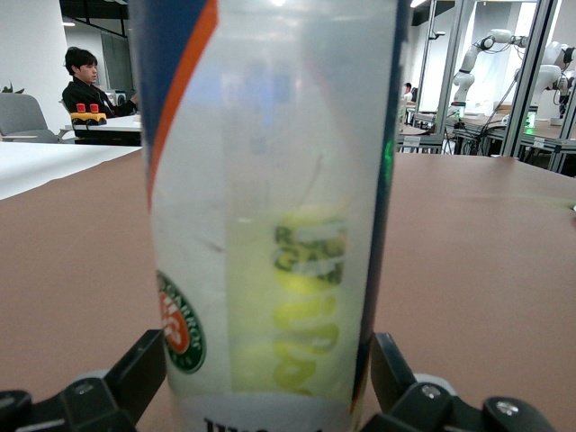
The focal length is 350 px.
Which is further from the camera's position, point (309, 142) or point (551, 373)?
point (551, 373)

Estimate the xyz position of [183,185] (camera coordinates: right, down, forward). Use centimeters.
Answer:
(-2.9, -0.9, 9.2)

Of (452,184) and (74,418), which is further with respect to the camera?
(452,184)

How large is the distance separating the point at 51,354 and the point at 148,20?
0.848ft

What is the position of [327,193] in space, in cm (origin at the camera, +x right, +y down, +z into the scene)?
(1.0, -0.7, 9.4)

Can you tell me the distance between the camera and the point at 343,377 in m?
0.114

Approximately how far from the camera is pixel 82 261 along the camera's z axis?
0.379 metres

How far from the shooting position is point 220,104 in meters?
0.085

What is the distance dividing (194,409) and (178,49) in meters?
0.107

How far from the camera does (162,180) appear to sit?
0.094 meters

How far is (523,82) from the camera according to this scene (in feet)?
3.573

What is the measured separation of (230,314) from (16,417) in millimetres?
63

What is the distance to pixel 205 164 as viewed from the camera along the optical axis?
0.294ft

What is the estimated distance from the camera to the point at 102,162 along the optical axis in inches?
34.85

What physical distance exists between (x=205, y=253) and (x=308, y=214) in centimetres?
3.0

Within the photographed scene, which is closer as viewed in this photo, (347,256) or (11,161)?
(347,256)

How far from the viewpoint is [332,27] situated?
0.082 meters
